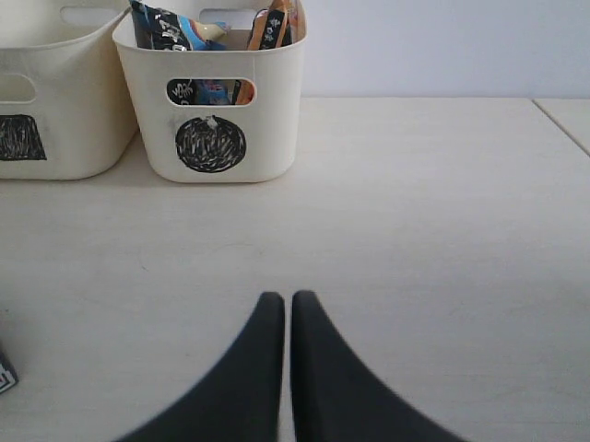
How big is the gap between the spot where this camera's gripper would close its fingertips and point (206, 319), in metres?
0.23

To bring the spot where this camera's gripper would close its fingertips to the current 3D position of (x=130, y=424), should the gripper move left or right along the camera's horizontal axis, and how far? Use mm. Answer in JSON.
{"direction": "left", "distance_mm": 95}

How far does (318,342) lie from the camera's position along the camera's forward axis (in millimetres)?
89

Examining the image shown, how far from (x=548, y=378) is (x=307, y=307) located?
0.867ft

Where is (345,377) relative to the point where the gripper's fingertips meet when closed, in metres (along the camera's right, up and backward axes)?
(0.009, 0.002, 0.043)

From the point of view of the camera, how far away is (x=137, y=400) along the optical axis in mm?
281

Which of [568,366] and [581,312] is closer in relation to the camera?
[568,366]

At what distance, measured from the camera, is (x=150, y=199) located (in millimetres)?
455

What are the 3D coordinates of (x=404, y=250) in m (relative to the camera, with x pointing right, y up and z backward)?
(0.096, -0.041, -0.396)

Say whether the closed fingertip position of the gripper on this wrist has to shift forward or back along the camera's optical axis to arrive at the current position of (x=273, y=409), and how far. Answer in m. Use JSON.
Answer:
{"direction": "back", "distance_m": 0.051}

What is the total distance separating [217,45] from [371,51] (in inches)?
8.65

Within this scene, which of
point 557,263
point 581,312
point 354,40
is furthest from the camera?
point 354,40

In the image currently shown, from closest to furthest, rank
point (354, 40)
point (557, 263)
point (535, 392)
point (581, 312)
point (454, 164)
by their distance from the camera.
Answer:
point (535, 392)
point (581, 312)
point (557, 263)
point (454, 164)
point (354, 40)

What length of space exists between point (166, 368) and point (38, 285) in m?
0.14

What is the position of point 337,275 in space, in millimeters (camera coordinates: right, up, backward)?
(36, -60, -369)

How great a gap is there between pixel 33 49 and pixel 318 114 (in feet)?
1.13

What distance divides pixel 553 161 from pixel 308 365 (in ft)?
1.75

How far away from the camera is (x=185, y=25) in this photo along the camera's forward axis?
19.62 inches

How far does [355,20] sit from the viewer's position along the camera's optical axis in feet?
1.98

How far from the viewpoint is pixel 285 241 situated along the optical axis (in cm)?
40.4

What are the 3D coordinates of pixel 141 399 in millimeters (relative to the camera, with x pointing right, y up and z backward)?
(-94, -121, -282)

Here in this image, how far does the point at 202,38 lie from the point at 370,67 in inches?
9.79

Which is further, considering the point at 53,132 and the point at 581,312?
the point at 53,132

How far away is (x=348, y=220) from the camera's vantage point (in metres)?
0.43

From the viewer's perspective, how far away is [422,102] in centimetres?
65.4

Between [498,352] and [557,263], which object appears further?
[557,263]

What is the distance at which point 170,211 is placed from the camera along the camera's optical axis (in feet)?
1.44
